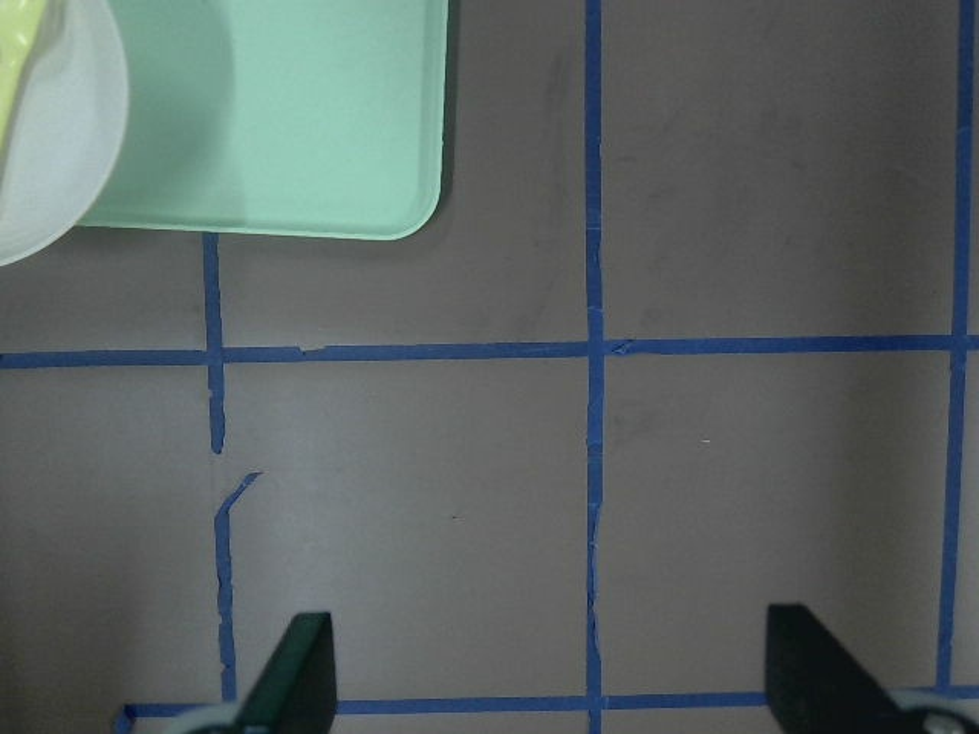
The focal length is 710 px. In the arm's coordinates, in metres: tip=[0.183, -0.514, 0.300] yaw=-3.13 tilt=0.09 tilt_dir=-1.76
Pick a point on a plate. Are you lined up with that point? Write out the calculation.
Plate: at (69, 115)
Where the gripper would land: (507, 451)
Error right in the picture ≈ -0.267 m
Error up in the picture ≈ 0.218 m
Picture right, in the arm's axes = (cos(yaw), sin(yaw)) = (cos(-3.13), sin(-3.13)) = (-1.000, -0.012)
Picture up, in the arm's axes = (-sin(yaw), cos(yaw)) = (0.012, -1.000)
Move = error right · picture right + error up · picture up = -0.267 · (-1.000, -0.012) + 0.218 · (0.012, -1.000) = (0.270, -0.215) m
Goal = tip + move = (0.183, -0.514) + (0.270, -0.215) = (0.453, -0.729) m
Length of the move = √(0.270² + (-0.215)²) = 0.345 m
Lined up (within 0.02 m)? 0.345 ≥ 0.02, so no
